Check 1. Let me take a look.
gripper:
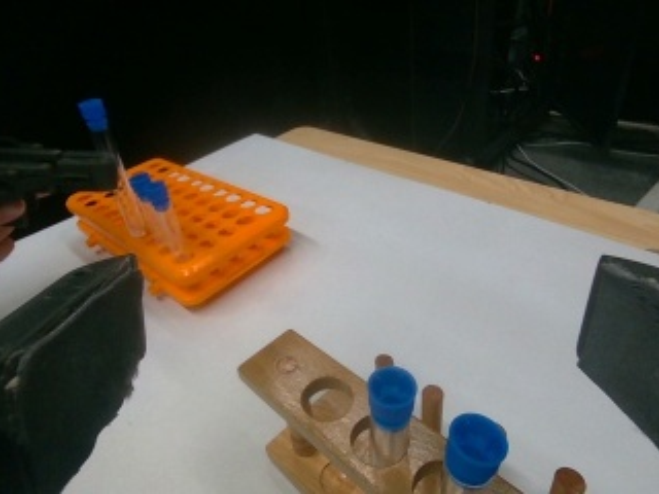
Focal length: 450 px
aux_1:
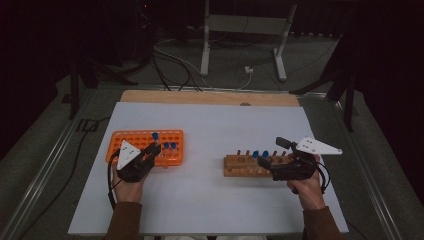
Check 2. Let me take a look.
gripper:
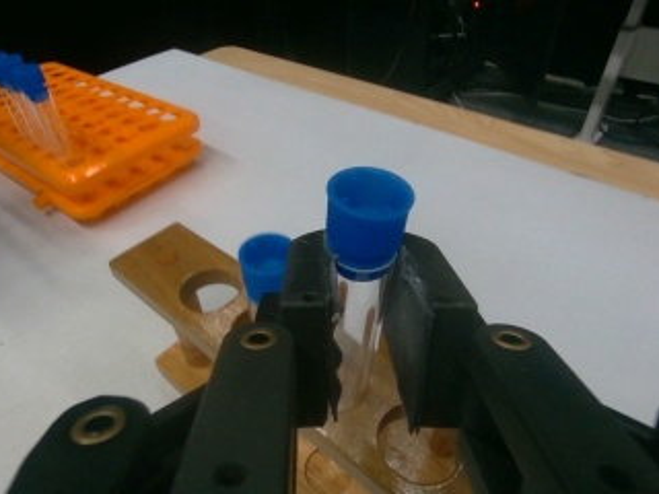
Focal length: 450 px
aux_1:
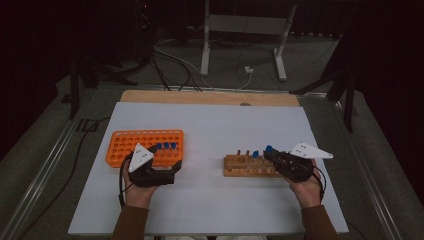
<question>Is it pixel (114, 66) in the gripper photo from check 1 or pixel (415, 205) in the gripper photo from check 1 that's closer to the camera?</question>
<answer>Pixel (415, 205) in the gripper photo from check 1.</answer>
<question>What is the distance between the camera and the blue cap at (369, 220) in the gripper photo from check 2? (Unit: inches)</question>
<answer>2.8 inches.</answer>
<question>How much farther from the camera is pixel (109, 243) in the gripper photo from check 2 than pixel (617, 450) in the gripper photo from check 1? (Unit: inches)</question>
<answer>2.8 inches.</answer>
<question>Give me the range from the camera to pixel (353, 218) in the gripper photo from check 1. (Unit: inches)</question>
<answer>18.5 inches.</answer>
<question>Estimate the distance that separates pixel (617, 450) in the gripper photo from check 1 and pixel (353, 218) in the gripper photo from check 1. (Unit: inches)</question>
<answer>11.6 inches.</answer>
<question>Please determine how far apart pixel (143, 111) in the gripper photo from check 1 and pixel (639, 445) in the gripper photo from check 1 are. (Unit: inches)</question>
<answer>51.0 inches.</answer>
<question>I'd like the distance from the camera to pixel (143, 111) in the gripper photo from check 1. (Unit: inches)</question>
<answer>48.4 inches.</answer>
